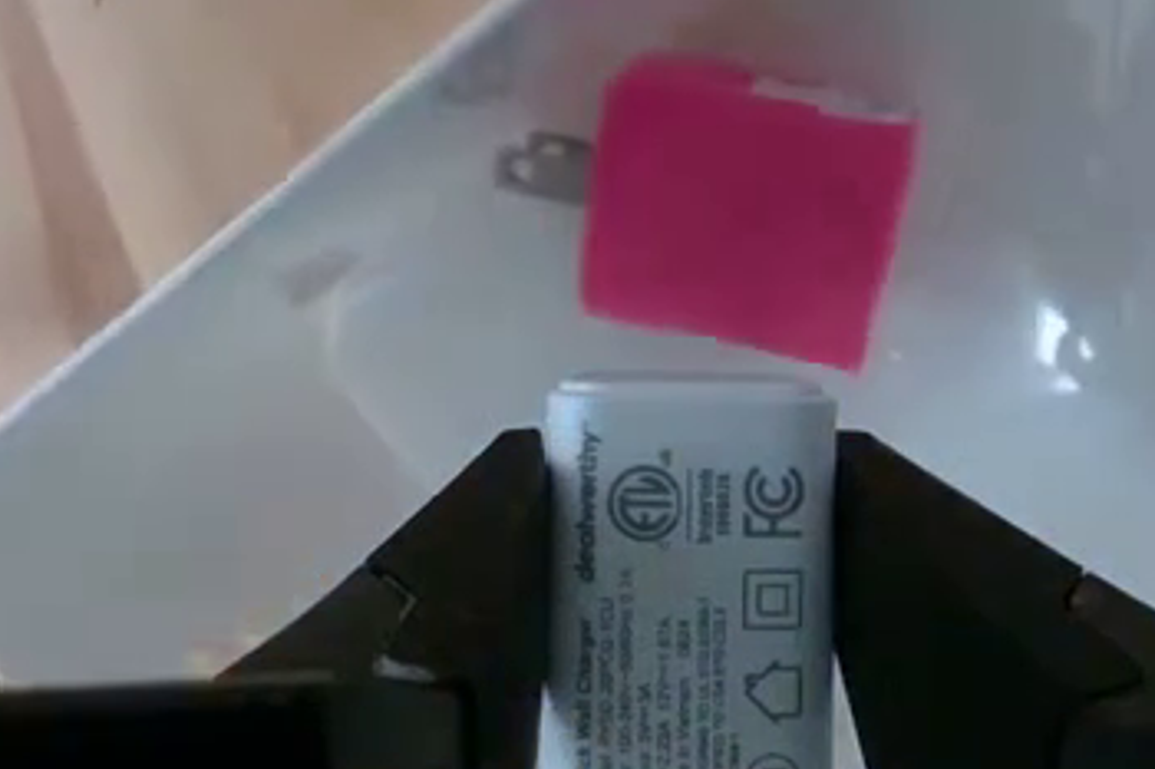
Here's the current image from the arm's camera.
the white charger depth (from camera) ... 9.5 centimeters.
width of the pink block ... 4.4 centimeters.
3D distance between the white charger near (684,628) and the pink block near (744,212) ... 7.0 centimeters.
